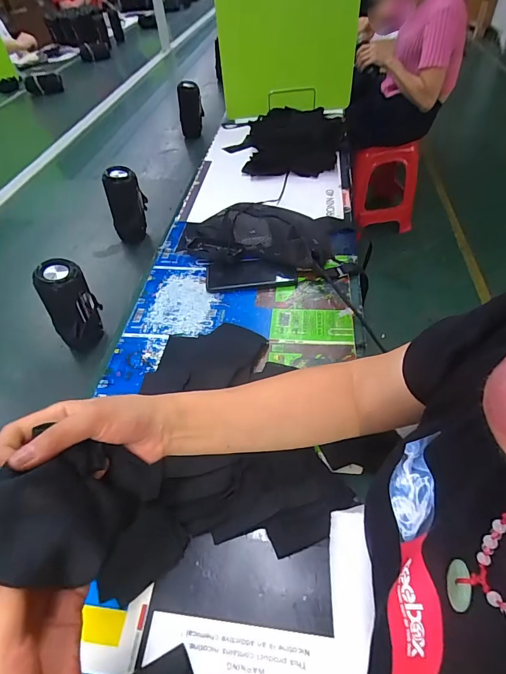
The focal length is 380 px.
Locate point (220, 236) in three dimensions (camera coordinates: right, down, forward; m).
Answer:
(-0.064, -0.198, 0.739)

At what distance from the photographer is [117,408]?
1.010 ft

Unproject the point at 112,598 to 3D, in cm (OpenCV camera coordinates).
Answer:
(-13.8, 25.6, 37.6)

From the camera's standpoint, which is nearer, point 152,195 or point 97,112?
point 152,195

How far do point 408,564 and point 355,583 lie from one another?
0.121m

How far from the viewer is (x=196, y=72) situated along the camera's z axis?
1820 mm

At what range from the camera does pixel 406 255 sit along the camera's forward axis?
5.882ft

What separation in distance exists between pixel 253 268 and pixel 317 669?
1.810ft

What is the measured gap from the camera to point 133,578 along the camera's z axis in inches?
15.20

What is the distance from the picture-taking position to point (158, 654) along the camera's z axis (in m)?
0.347

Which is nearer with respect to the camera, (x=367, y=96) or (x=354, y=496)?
(x=354, y=496)

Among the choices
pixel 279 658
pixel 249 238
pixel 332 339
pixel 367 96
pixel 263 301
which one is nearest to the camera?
pixel 279 658

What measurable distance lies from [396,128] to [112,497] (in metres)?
1.686

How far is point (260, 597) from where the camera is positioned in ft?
1.225

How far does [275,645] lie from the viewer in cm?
34.6

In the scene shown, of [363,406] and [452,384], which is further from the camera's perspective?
[363,406]

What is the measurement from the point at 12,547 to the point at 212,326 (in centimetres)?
42.3

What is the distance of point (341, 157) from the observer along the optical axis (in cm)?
98.8

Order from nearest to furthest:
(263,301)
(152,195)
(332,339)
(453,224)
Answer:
(332,339) < (263,301) < (152,195) < (453,224)

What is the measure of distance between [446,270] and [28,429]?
186.8 centimetres

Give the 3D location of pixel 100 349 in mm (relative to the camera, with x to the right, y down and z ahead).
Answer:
(-249, 20, 614)

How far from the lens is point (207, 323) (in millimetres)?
622

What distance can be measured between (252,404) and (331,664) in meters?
0.228
